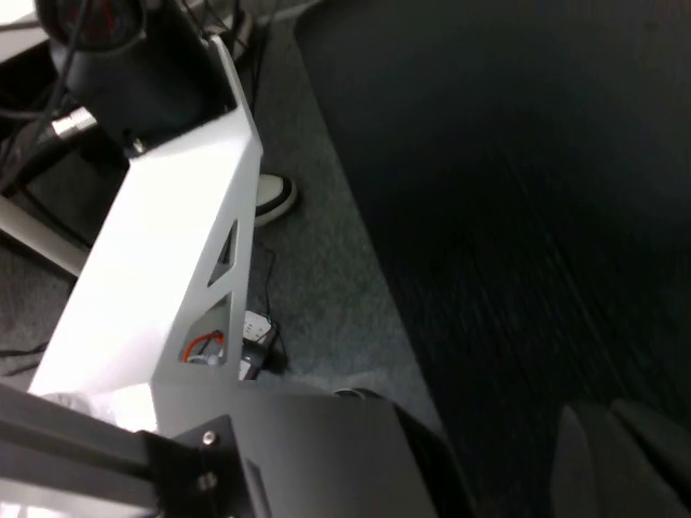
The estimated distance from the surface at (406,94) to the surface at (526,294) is 21.8 centimeters.
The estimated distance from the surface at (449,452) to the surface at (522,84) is 30.9 centimeters.
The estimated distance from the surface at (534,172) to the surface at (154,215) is 29.6 centimeters.
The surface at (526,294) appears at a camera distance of 48.5 centimeters.
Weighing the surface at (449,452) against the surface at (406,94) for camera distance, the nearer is the surface at (449,452).
